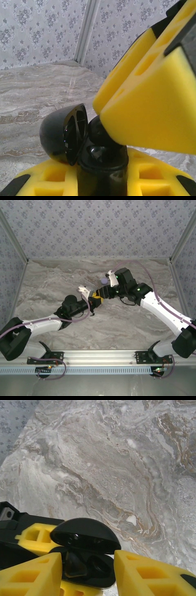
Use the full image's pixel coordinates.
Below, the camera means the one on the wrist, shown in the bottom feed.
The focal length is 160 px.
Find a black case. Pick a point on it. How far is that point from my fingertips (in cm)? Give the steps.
Where the fingertips would meet: at (87, 558), depth ≈ 9.3 cm
Black case: at (85, 537), depth ≈ 10.0 cm
Forward = object depth - fingertip depth = 10.0 - 9.3 = 0.7 cm
Right of the fingertips ≈ -0.1 cm
Down from the fingertips ≈ -1.1 cm
Distance = sqrt(forward^2 + right^2 + down^2) = sqrt(0.7^2 + (-0.1)^2 + (-1.1)^2) = 1.3 cm
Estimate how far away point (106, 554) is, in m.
0.107
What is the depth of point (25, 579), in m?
0.073
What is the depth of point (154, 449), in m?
0.341
